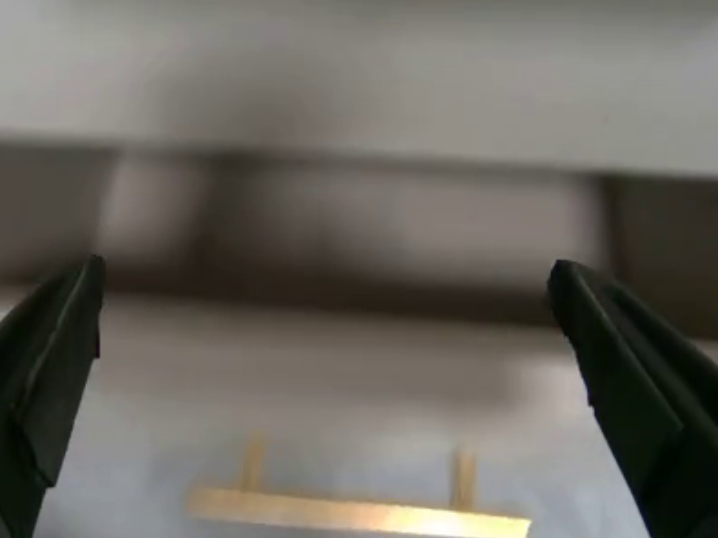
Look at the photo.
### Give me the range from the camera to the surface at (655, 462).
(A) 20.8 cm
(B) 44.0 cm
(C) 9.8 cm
C

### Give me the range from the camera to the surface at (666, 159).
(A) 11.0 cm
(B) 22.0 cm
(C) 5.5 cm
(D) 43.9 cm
B

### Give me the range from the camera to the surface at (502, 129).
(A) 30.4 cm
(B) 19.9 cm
B

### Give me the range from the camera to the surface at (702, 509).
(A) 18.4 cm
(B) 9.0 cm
B

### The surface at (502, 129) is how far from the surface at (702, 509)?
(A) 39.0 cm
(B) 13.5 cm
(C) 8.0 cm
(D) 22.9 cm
B

